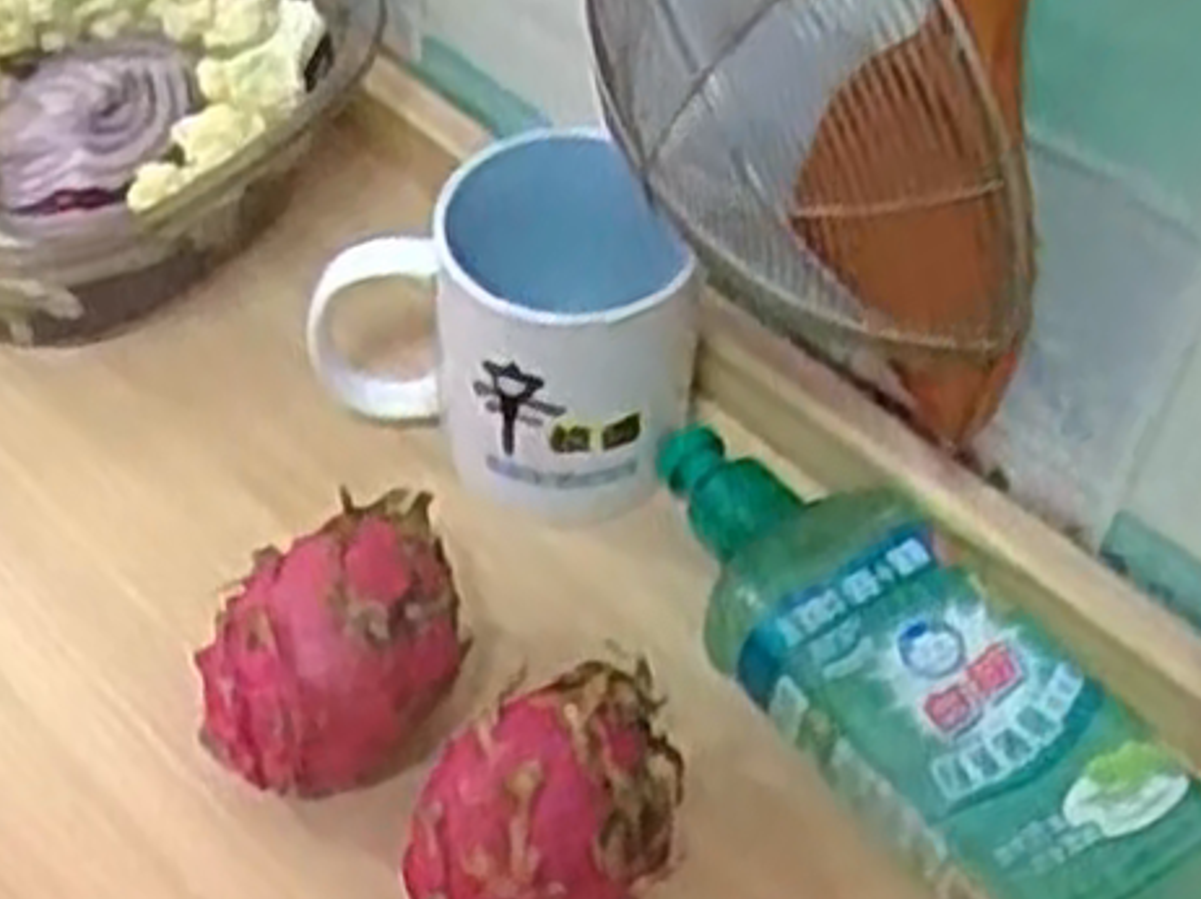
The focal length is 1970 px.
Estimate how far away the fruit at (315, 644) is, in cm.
57.3
